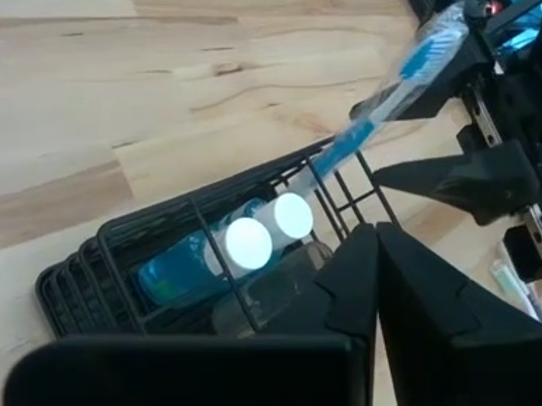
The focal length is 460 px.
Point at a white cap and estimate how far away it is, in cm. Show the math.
Position in the image: (285, 215)
Edges: (274, 200), (301, 238)
Size in pixels = √((301 - 274)² + (238 - 200)²) = 47 px
Real size ≈ 2.2 cm
Depth = focal length × real size / size in pixels = 460 × 2.2 / 47 = 21.5 cm
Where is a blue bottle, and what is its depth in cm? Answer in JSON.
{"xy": [176, 277], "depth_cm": 21.8}
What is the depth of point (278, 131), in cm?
37.3
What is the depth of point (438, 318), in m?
0.063
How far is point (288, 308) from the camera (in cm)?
6.6
